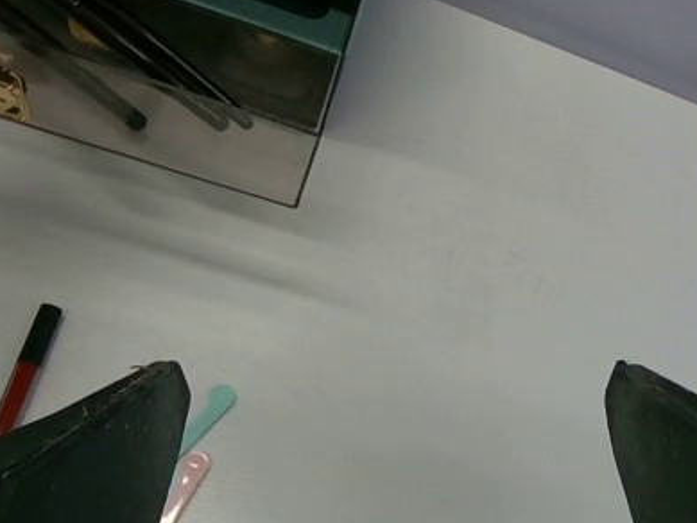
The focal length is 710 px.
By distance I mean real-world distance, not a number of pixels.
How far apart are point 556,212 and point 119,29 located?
0.352 m

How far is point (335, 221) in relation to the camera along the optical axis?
1.699ft

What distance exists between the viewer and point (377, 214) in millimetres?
529

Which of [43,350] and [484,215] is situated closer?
[43,350]

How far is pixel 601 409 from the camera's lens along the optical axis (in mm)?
499

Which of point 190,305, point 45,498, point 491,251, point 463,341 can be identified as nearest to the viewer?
point 45,498

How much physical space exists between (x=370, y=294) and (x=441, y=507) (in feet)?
0.494

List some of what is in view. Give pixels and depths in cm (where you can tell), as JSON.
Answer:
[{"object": "clear drawer", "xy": [185, 145]}, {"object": "brushes", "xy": [77, 11], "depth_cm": 44.4}, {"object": "table", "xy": [506, 262], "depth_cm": 53.7}, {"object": "mint stick", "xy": [205, 414], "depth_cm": 43.2}]

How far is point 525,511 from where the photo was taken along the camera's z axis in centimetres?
45.2

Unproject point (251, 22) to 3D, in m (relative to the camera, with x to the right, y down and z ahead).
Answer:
(-0.063, -0.156, 0.469)

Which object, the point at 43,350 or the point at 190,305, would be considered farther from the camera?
the point at 190,305

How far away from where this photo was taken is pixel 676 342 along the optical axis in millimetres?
542

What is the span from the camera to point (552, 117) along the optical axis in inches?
24.40

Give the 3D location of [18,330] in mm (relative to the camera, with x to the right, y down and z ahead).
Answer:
(-196, 41, 431)

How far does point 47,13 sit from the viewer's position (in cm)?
46.1

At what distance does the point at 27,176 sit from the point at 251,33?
0.175 metres

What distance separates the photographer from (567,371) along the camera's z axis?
0.507 meters

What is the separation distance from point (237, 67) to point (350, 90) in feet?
0.351
